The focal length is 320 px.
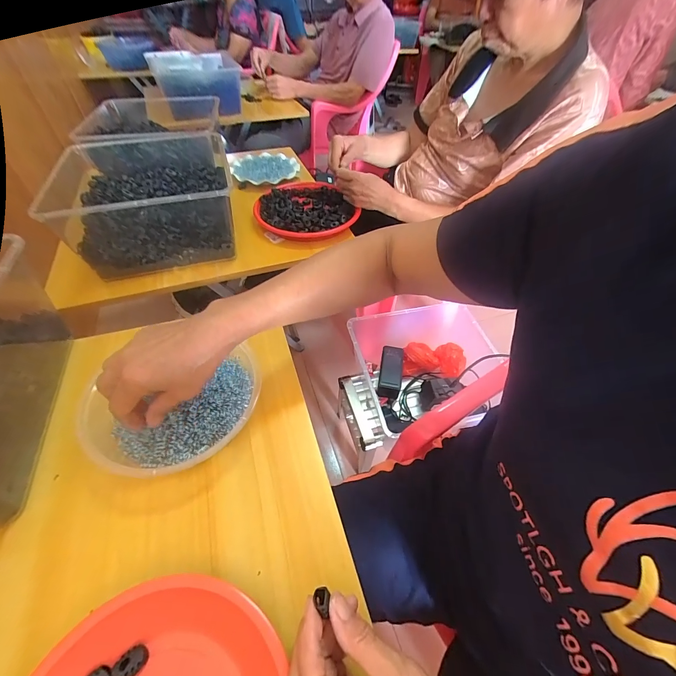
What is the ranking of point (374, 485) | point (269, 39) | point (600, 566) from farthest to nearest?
point (269, 39), point (374, 485), point (600, 566)

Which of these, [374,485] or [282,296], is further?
[374,485]

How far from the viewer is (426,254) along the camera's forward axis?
329mm

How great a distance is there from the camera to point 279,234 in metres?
0.673

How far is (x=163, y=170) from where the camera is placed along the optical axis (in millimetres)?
699

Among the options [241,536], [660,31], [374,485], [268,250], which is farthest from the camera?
[660,31]

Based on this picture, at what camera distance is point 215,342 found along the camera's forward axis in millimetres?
301

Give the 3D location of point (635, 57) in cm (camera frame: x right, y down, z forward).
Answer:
(109.6, -103.3, 116.9)

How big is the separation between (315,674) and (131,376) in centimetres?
25.8

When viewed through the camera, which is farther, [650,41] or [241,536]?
[650,41]

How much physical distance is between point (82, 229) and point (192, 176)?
25.4cm

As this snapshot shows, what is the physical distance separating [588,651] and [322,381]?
903 mm

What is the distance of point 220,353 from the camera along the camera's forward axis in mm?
308

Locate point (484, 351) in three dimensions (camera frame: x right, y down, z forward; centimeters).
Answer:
(32.1, 3.0, 69.5)

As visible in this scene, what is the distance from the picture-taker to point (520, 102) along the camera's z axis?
0.592 meters

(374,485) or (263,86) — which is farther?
(263,86)

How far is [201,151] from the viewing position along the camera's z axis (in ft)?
2.593

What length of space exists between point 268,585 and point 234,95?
59.31 inches

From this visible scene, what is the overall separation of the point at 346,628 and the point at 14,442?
34.6 centimetres

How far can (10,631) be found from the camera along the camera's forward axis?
25.5 centimetres

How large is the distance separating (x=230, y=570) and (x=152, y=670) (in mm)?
76

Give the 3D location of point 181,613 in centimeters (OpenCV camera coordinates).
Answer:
(-12.9, 22.8, 26.2)

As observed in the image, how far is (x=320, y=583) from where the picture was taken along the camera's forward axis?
11.05 inches
